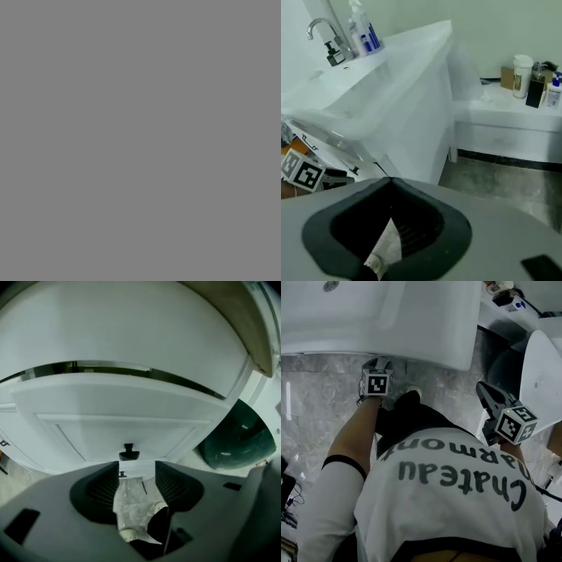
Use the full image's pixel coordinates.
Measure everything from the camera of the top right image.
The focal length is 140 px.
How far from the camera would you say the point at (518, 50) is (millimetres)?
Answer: 514
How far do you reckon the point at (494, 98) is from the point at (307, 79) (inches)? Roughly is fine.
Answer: 42
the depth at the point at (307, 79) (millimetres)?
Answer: 623
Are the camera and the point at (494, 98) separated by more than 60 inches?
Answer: no
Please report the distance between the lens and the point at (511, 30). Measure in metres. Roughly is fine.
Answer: 0.46
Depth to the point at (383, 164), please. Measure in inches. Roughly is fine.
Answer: 11
